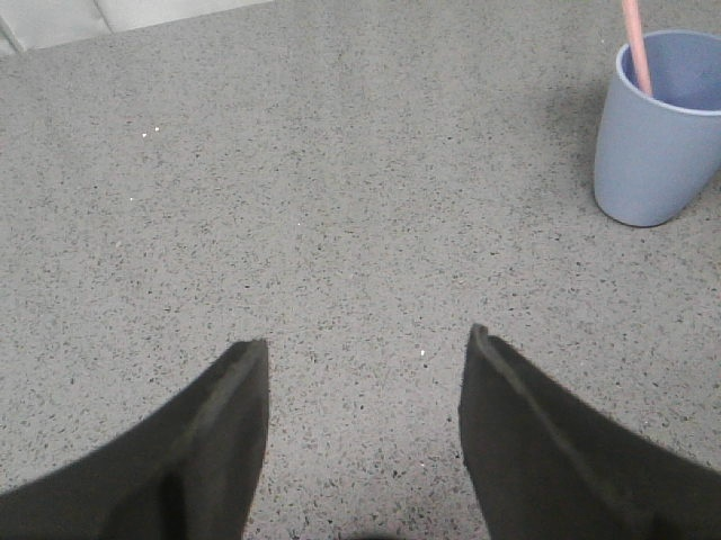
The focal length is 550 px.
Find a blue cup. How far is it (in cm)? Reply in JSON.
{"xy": [659, 141], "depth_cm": 30.2}
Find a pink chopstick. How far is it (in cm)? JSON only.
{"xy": [634, 30], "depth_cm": 30.8}
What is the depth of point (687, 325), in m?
0.323
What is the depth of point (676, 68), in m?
0.336
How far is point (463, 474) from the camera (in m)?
0.282
